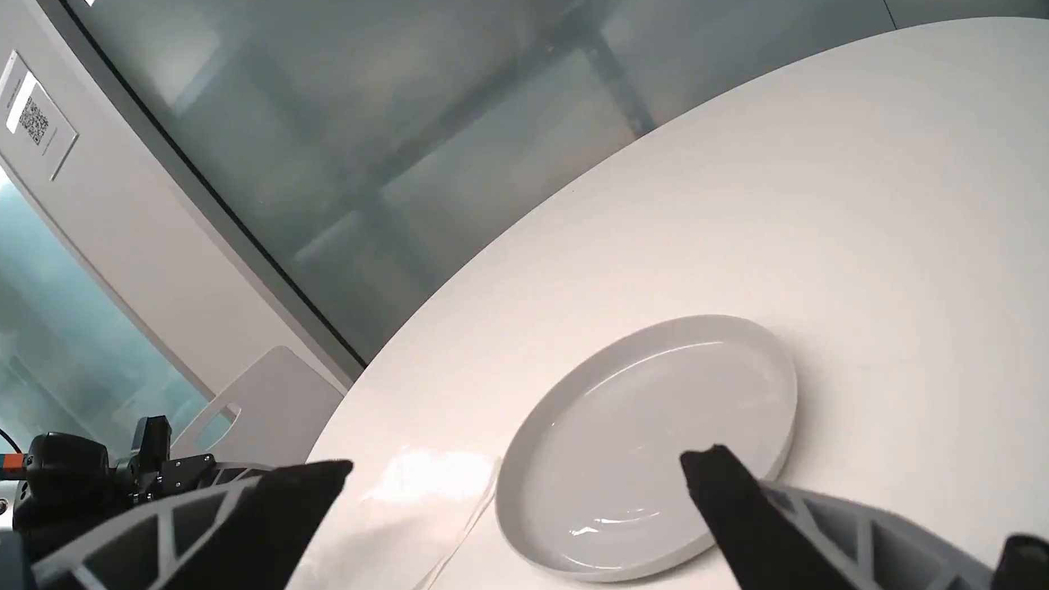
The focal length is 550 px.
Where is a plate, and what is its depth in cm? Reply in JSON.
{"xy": [648, 441], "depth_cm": 31.1}
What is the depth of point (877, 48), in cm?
58.1
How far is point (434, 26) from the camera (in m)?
0.976
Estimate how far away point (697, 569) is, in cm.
22.9
